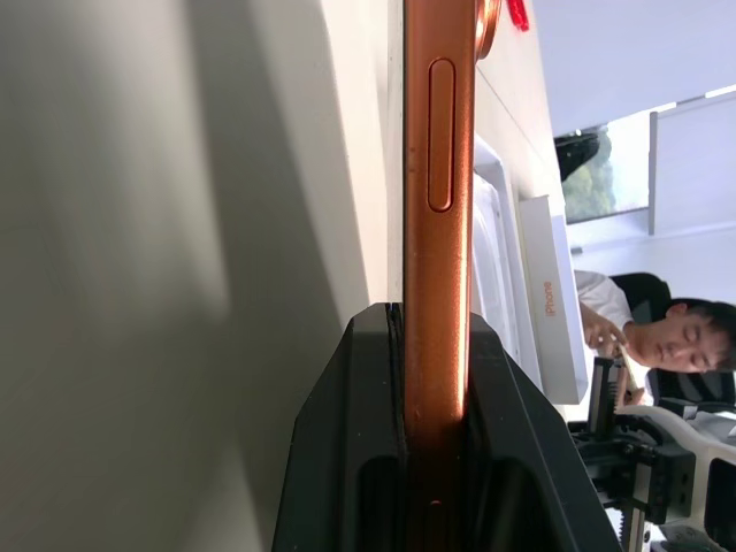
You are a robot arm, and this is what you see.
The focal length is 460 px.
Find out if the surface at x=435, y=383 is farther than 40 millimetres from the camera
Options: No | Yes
Yes
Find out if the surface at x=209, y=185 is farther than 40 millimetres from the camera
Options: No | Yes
Yes
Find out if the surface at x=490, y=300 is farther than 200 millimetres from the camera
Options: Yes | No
Yes
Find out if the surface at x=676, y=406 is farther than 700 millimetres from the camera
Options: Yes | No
No
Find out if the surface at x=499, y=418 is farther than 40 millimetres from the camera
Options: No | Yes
Yes
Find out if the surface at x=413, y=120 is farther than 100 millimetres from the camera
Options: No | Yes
No
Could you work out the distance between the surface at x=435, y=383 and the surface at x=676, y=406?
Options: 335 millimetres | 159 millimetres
335 millimetres
